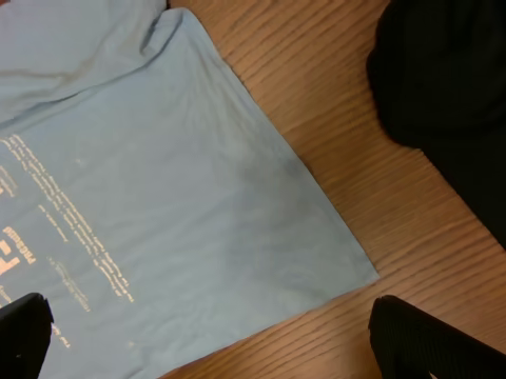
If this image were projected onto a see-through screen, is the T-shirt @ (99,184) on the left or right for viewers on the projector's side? left
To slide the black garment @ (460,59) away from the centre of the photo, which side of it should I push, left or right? left
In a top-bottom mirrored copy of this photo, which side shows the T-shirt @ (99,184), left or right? left
